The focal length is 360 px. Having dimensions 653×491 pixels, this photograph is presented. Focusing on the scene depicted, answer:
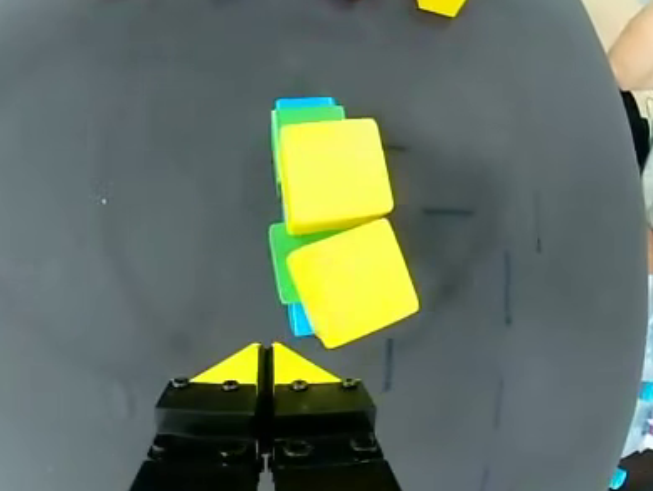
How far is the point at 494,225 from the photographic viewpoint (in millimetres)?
205

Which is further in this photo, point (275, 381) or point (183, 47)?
point (183, 47)

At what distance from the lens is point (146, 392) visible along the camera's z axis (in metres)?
0.17

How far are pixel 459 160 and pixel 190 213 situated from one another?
162mm

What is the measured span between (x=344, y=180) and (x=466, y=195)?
0.13 metres

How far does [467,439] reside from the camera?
0.626 ft

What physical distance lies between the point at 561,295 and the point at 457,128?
0.14 meters

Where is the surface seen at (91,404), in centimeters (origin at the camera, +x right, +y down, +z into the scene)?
(-13.3, 9.7, 15.8)

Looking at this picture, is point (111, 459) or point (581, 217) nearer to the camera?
point (111, 459)

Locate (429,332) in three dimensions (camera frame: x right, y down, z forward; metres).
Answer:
(0.059, 0.050, 0.192)

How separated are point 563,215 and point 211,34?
27.2 cm

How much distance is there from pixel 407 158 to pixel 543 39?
203 mm

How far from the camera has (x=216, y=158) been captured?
18.2 centimetres

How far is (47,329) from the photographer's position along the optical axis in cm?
15.8

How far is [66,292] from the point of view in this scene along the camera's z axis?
162mm

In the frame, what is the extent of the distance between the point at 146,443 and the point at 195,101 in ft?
0.67

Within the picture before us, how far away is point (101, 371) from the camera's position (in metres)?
0.16

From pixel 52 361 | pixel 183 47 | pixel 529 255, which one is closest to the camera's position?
pixel 52 361

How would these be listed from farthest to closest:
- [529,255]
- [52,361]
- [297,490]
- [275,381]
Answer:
[529,255] → [52,361] → [275,381] → [297,490]

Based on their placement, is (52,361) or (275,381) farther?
(52,361)

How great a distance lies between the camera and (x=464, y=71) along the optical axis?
0.21 meters

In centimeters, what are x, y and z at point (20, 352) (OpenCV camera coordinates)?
(-18.6, 7.3, 15.2)

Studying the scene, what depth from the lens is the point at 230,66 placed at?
0.19m
